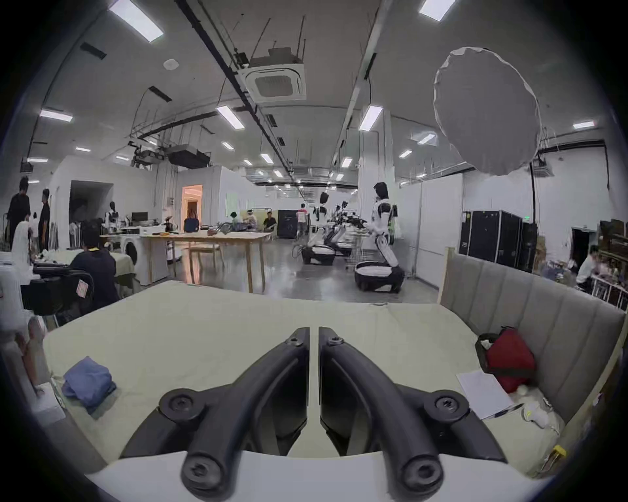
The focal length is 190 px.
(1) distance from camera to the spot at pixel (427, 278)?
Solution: 2.72 m
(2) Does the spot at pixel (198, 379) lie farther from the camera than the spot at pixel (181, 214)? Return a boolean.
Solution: False
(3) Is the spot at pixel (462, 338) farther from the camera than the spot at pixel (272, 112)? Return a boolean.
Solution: False
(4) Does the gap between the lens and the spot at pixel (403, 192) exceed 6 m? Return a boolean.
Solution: False
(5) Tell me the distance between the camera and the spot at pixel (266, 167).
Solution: 7.79 m
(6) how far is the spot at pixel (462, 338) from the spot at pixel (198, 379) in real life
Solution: 1.04 m
